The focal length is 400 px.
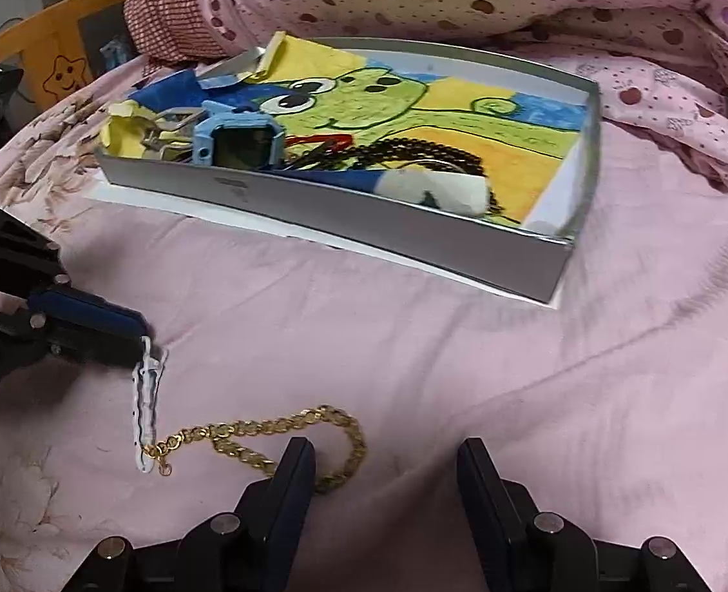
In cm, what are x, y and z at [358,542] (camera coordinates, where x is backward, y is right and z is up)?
(-9.7, -0.2, -6.9)

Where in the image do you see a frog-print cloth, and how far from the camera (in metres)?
(392, 98), 0.299 metres

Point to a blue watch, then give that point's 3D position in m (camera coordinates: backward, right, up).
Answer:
[238,140], at (-0.207, -0.072, 0.090)

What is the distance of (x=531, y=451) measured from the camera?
0.10m

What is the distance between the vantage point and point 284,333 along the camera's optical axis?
15.2 cm

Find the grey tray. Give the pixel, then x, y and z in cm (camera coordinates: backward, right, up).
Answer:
(392, 233), at (-16.8, 1.2, 2.7)

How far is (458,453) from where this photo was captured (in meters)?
0.11

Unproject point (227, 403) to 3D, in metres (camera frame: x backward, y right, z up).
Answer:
(-0.134, -0.050, -0.038)

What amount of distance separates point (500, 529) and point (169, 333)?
0.491 ft

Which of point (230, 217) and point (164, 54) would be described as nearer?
point (230, 217)

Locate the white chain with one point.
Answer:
[144, 394]

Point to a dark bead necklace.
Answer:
(424,153)

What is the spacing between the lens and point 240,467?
4.65 inches

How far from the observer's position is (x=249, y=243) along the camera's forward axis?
19.3 cm

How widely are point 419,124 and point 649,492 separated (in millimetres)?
259

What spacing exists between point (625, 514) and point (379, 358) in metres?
0.10

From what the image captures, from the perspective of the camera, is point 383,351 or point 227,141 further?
point 227,141

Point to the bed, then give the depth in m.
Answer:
[682, 414], 0.099 m

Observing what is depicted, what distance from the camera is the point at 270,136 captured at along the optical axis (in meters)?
0.21

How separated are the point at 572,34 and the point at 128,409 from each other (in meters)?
0.44

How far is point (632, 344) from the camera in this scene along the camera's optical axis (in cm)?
12.5

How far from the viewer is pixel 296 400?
0.13 meters

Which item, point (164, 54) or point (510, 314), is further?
point (164, 54)
